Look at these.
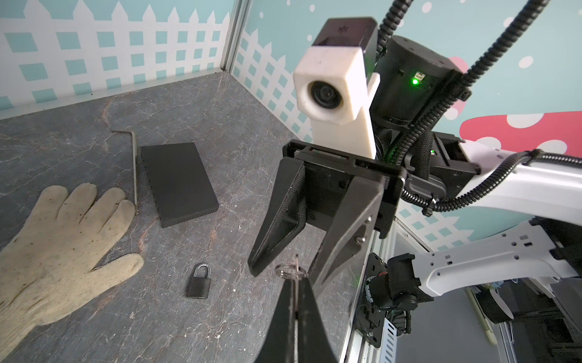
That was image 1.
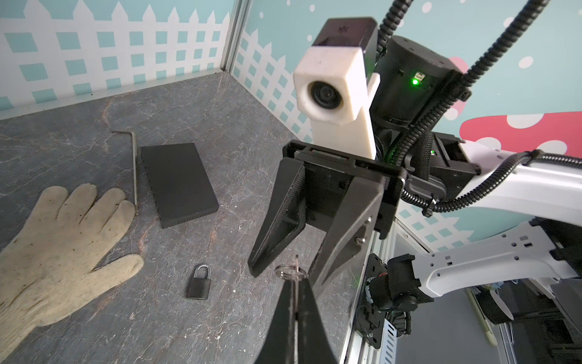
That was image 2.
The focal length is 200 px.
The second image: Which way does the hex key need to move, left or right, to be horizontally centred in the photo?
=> right
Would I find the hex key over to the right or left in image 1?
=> left
